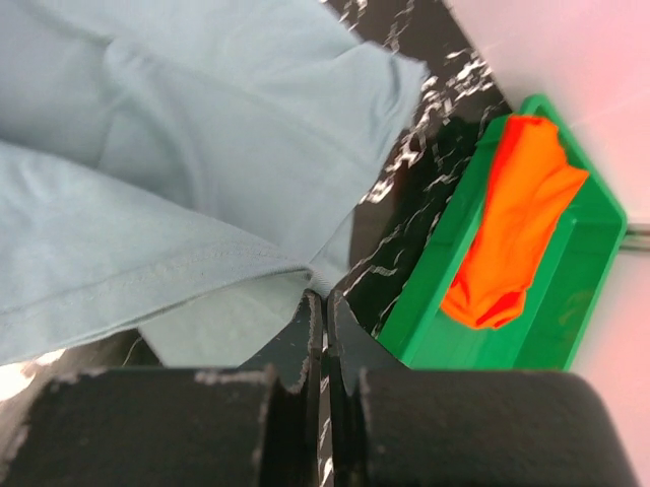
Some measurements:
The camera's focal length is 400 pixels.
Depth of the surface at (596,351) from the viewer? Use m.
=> 0.480
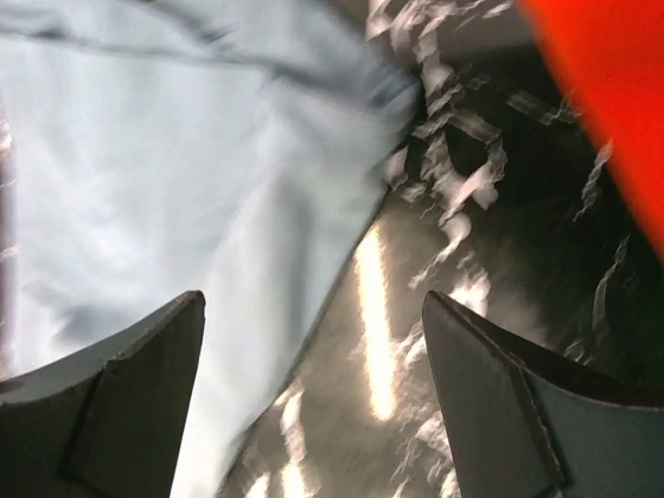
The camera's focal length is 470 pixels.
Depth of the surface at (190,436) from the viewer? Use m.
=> 0.301
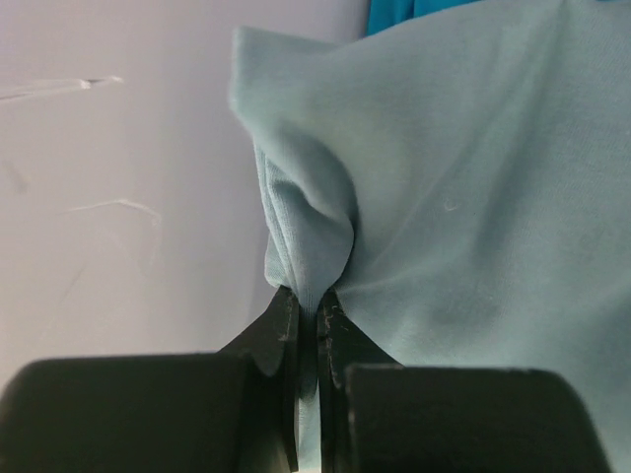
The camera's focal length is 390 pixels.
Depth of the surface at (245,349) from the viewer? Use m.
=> 0.082
